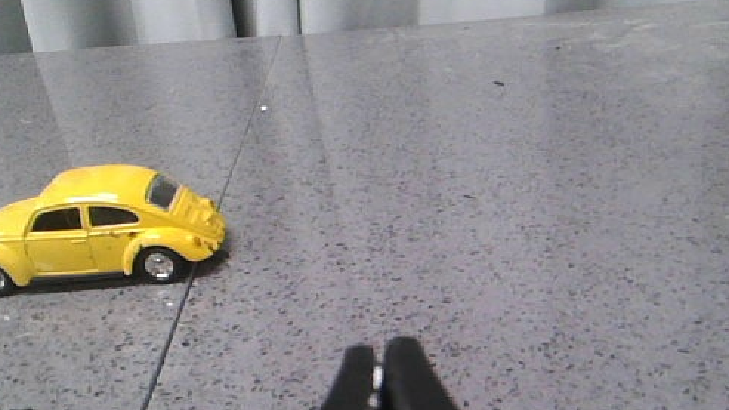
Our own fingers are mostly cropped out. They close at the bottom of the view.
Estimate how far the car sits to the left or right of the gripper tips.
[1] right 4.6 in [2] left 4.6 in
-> 2
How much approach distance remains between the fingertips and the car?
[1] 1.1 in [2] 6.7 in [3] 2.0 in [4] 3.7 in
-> 2
